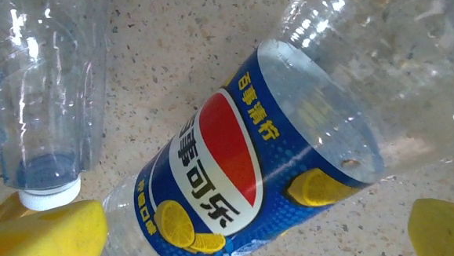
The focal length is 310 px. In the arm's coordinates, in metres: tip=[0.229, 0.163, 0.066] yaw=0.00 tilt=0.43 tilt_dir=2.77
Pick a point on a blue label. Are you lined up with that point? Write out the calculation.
Blue label: at (259, 161)
Going straight down, the gripper lands at: (256, 215)
Gap right in the image ~ 0.002 m
Gap up in the image ~ 0.020 m
Image right, in the arm's axes = (cos(yaw), sin(yaw)) = (cos(0.00), sin(0.00)) = (1.000, 0.000)
Image up, in the arm's axes = (-sin(yaw), cos(yaw)) = (0.000, 1.000)
Move = gap right * image right + gap up * image up = 0.002 * (1.000, 0.000) + 0.020 * (0.000, 1.000) = (0.002, 0.020) m
Target = tip + move = (0.229, 0.163) + (0.002, 0.020) = (0.231, 0.183) m
Distance to move = sqrt(0.002**2 + 0.020**2) = 0.02010 m
Lined up (within 0.02 m)? 0.02010 >= 0.02, so no
